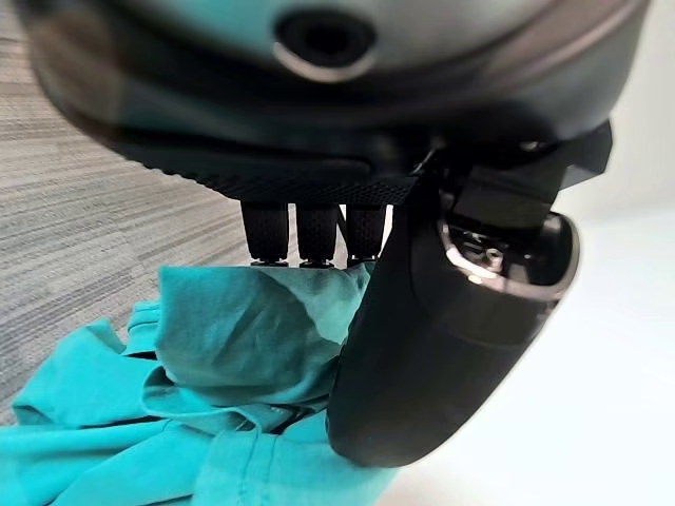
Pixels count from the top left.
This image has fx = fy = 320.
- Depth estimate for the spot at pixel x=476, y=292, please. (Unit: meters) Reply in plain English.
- Looking through the camera, the spot at pixel x=476, y=292 is about 0.055m away.
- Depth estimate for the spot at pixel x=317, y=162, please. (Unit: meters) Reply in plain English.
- Looking through the camera, the spot at pixel x=317, y=162 is about 0.065m away.
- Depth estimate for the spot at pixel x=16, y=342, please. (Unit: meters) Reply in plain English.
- Looking through the camera, the spot at pixel x=16, y=342 is about 0.492m away.
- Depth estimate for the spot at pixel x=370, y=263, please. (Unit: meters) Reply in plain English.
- Looking through the camera, the spot at pixel x=370, y=263 is about 0.139m away.
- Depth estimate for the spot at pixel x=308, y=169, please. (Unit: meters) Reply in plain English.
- Looking through the camera, the spot at pixel x=308, y=169 is about 0.067m away.
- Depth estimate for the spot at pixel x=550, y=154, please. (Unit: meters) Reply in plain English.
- Looking through the camera, the spot at pixel x=550, y=154 is about 0.064m away.
